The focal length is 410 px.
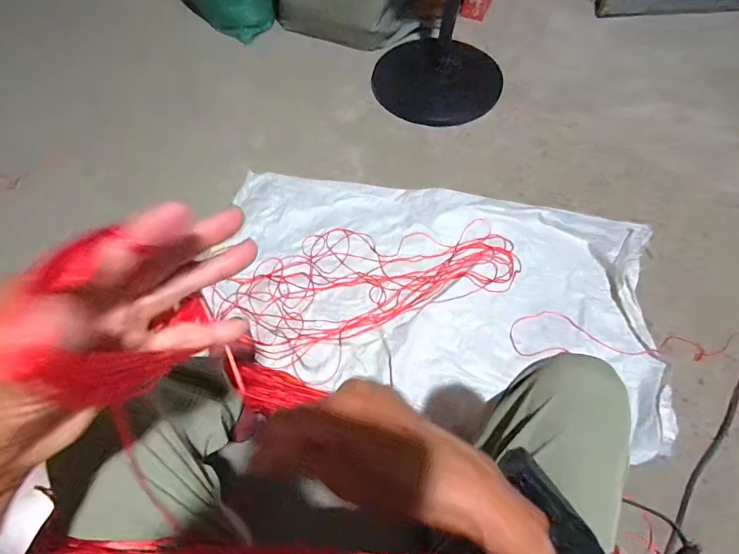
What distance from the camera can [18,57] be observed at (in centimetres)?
142.1

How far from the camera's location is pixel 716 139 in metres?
1.231

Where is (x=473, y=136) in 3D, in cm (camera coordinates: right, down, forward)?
(28.8, -38.9, 115.1)

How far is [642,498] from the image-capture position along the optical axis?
2.532ft

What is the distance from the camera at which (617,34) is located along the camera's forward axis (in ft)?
4.656

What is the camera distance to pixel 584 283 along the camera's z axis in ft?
3.041

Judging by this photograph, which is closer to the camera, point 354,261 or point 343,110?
point 354,261

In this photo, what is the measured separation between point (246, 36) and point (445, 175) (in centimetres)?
90.1

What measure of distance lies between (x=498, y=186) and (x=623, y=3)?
0.870 m

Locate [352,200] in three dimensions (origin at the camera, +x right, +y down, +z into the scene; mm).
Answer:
(-43, -192, 1037)

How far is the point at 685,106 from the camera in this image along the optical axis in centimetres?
130.6

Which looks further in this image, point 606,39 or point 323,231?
point 606,39

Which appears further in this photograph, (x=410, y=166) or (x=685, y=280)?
(x=410, y=166)

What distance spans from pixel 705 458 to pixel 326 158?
1.100 meters

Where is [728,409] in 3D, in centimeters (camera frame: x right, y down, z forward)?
(68.0, 25.0, 78.4)

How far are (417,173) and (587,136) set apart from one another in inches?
22.06

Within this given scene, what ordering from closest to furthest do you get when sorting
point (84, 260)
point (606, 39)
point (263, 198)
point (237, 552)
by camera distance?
point (84, 260) < point (237, 552) < point (263, 198) < point (606, 39)

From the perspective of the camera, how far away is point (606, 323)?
2.867 feet

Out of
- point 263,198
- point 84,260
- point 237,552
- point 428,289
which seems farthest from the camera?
point 263,198

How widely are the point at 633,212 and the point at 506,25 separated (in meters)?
0.887

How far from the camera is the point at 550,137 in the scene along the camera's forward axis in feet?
4.222

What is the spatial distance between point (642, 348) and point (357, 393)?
803 mm

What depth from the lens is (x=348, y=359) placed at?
842mm
